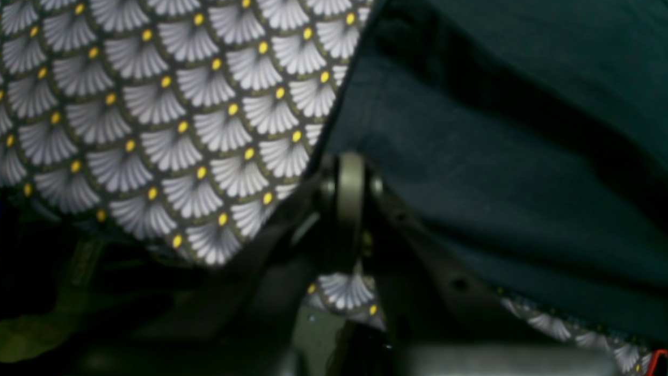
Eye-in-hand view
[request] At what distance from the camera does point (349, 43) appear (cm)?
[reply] 17.7 cm.
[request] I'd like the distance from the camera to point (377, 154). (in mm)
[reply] 175 mm.
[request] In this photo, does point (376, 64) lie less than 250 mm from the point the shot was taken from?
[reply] Yes.
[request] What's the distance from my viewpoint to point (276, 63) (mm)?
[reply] 170 mm.
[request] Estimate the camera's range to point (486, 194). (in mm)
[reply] 182 mm.
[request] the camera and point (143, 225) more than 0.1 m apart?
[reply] Yes.
